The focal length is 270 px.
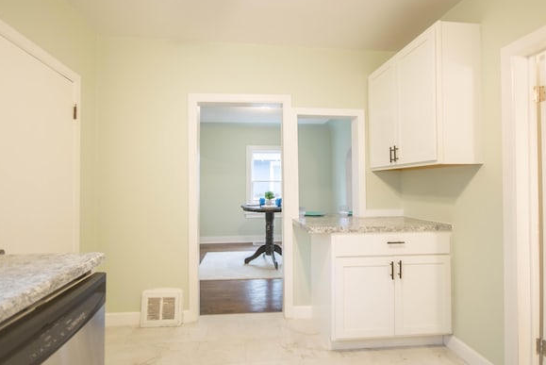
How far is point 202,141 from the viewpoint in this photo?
5.63 metres

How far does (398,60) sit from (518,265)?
1.53 meters

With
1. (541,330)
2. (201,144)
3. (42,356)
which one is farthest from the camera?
(201,144)

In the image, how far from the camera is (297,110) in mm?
2479

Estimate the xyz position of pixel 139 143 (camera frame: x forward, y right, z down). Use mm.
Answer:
(2309, -1171, -339)

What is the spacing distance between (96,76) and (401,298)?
9.80 ft

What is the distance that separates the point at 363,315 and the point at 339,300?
0.21 metres

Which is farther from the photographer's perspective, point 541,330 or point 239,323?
point 239,323

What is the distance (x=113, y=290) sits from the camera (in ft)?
7.45

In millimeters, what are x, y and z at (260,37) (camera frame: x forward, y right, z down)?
(2329, -109, -1270)

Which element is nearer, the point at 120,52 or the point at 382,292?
the point at 382,292

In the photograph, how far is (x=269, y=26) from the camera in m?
2.18

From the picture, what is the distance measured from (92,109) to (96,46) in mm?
571

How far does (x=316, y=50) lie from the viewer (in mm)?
2519

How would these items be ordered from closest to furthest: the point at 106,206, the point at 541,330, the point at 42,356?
the point at 42,356
the point at 541,330
the point at 106,206

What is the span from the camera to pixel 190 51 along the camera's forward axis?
238 cm

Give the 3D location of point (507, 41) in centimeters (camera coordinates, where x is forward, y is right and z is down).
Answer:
(157, 135, -82)

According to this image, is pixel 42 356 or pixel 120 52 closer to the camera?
pixel 42 356

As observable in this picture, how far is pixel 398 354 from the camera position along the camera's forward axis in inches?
75.4

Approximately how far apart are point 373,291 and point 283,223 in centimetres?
94

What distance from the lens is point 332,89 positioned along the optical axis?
2.54 m

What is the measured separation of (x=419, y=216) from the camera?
92.0 inches

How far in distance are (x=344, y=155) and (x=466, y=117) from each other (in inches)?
130
